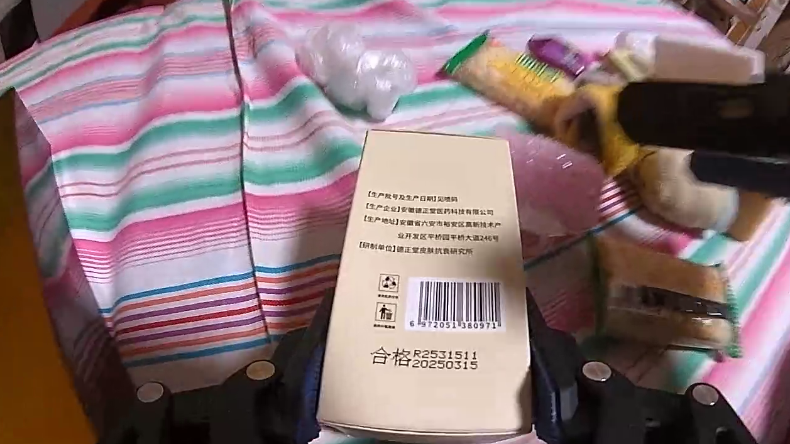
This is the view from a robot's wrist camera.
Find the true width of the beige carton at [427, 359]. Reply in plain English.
The beige carton at [427, 359] is roughly 0.049 metres across.
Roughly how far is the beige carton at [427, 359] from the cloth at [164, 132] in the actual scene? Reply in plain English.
Measured point to point, the beige carton at [427, 359] and the cloth at [164, 132] are 0.196 metres apart.
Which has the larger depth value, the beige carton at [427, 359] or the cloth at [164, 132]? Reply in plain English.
When the beige carton at [427, 359] and the cloth at [164, 132] are compared by camera distance, the farther is the cloth.
